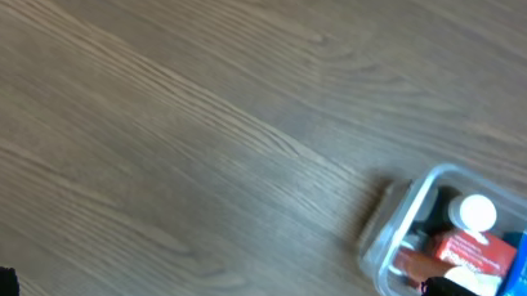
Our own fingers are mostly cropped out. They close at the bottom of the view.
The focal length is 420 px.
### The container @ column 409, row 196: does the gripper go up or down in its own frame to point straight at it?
down

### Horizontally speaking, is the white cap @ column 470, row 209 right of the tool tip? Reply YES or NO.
YES

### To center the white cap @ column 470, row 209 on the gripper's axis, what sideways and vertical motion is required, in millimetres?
208 right and 125 down

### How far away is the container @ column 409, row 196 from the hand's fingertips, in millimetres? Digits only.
321

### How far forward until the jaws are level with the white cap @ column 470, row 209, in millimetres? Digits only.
212

